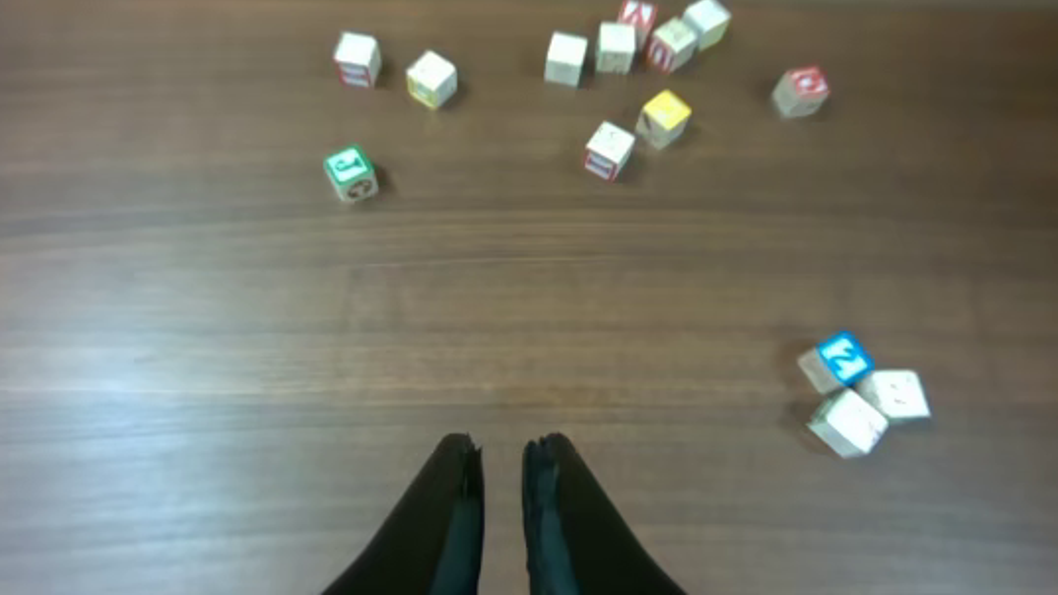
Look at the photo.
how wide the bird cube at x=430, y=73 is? Around 4.0 centimetres.
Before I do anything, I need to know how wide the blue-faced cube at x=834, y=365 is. Around 3.9 centimetres.
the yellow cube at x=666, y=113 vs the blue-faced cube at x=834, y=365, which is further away The yellow cube.
